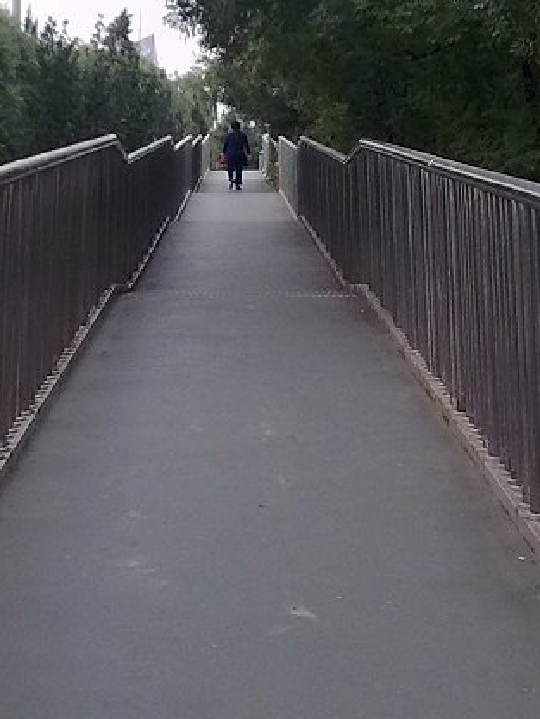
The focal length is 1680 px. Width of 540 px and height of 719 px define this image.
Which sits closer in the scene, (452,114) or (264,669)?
(264,669)

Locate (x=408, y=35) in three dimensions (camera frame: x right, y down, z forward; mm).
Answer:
(1248, -2914, 14925)

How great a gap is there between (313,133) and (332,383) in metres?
25.3

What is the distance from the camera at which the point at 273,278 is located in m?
14.8

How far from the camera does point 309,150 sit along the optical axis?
809 inches

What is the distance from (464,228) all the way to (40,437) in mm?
2039

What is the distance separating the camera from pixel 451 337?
7699 millimetres

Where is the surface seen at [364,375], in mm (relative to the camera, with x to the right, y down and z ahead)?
(503, 77, 8998)

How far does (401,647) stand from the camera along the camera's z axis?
4.57 m

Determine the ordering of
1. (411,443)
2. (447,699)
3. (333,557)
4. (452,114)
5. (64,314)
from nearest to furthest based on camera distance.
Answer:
(447,699), (333,557), (411,443), (64,314), (452,114)

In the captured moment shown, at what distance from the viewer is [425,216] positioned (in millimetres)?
8518

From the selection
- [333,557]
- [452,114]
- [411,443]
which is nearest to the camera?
[333,557]

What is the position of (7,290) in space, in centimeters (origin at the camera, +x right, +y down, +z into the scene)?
(-104, -27, 666)

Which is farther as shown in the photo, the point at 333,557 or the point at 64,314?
the point at 64,314

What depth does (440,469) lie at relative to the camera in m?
6.70

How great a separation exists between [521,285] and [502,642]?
1.48 metres

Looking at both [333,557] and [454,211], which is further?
[454,211]

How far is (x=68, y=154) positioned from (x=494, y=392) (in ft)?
10.8

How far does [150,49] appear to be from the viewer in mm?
69701

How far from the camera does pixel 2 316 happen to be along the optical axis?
256 inches

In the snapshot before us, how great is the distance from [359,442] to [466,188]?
1.17 m

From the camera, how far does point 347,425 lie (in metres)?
7.60

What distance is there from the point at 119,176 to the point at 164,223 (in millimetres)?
7965
